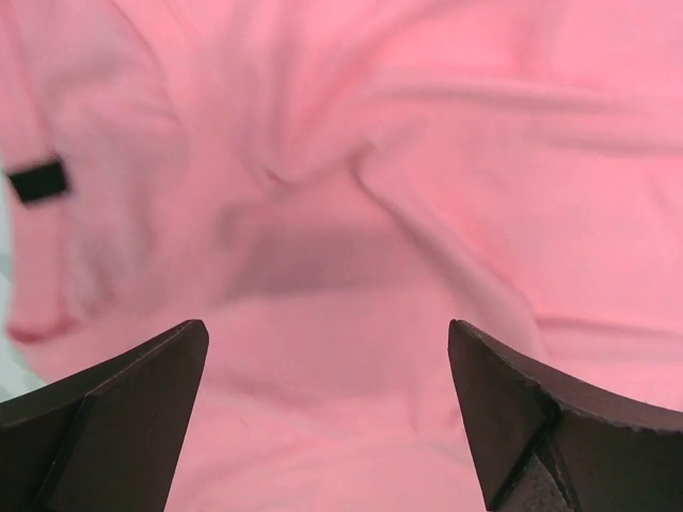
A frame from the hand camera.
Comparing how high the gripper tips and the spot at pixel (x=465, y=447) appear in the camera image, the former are higher.
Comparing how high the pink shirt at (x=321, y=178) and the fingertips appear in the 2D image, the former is higher.
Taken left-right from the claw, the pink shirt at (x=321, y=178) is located 0.4 centimeters left.
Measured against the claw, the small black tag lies left.
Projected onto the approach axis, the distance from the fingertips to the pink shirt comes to 7.5 centimeters.
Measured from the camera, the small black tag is 17.9 centimeters away.
